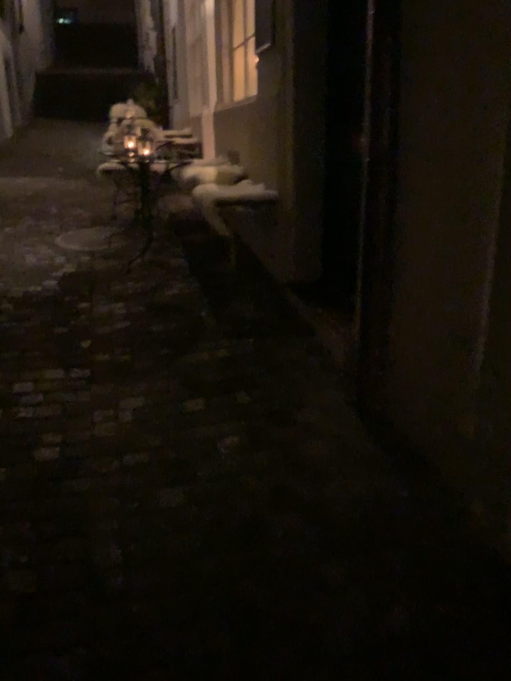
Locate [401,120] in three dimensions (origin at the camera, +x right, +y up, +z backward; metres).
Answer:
(0.49, 0.71, -1.91)

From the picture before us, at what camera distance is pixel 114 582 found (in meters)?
1.59

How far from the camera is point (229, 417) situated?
7.60 feet

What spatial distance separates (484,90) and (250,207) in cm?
254

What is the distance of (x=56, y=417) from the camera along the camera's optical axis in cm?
234

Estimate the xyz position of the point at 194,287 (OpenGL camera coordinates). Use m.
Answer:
(-0.39, 0.30, -3.71)

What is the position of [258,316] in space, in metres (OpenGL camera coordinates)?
(0.02, 0.09, -3.21)

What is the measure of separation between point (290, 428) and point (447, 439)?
619 millimetres

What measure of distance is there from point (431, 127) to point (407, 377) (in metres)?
0.85

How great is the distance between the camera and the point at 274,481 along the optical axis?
1963mm

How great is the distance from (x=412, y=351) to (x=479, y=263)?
1.66 feet

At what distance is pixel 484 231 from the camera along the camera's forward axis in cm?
152

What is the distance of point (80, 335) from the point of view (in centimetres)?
309

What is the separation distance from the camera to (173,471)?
2.03 m

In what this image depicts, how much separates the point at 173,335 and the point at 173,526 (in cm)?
142

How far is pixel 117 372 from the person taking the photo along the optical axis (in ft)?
8.88

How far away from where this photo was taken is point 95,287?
3797mm
